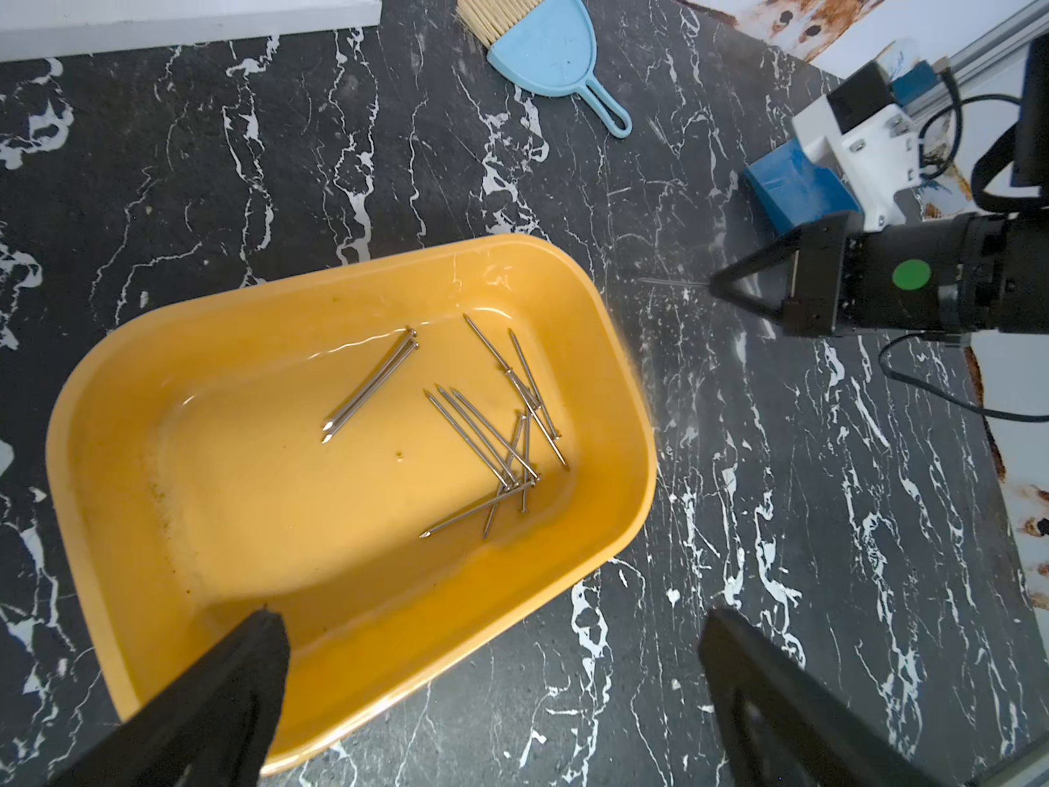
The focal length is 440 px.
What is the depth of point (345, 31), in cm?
29.3
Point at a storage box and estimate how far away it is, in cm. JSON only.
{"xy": [262, 490], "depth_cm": 22.0}
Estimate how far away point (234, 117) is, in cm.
25.4
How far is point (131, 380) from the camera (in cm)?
17.4
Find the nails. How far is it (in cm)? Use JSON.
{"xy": [508, 494], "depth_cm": 26.2}
